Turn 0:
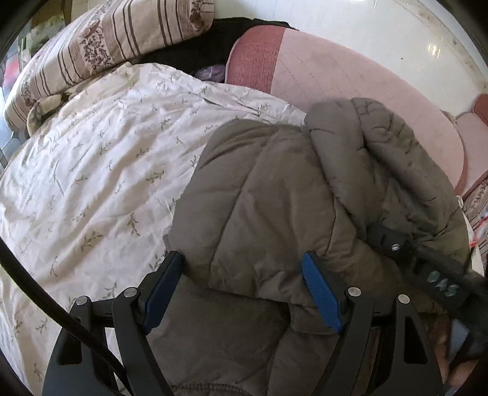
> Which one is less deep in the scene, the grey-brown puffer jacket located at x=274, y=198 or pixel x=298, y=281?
pixel x=298, y=281
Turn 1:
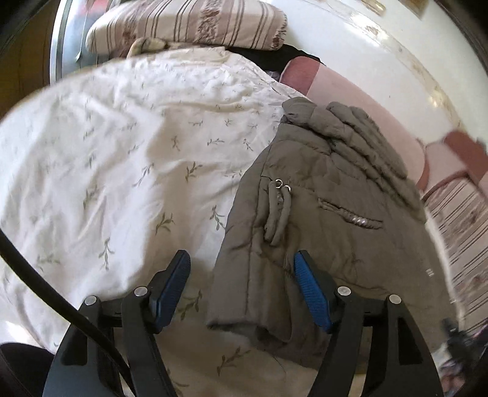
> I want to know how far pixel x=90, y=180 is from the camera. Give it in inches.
~4.7 in
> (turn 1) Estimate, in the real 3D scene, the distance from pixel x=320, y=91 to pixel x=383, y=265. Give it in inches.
~23.4 in
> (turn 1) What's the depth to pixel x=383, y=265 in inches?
~6.4 in
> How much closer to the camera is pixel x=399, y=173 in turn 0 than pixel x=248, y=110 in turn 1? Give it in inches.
8.5 in
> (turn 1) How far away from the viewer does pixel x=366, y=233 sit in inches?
~7.7 in
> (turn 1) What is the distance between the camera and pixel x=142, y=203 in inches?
~4.5 in
